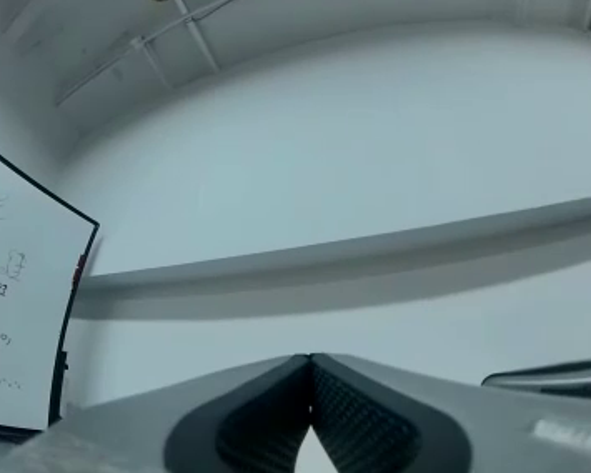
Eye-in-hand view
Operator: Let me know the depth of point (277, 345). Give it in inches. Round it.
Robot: Somewhere near 29 in.
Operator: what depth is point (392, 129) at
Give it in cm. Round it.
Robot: That's 79 cm.
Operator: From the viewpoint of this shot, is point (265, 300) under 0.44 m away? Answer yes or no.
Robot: No
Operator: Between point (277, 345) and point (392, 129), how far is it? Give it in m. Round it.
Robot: Roughly 0.81 m.
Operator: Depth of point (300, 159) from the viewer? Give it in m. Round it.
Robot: 0.85 m or so.
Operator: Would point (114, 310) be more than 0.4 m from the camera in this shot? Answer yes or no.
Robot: Yes
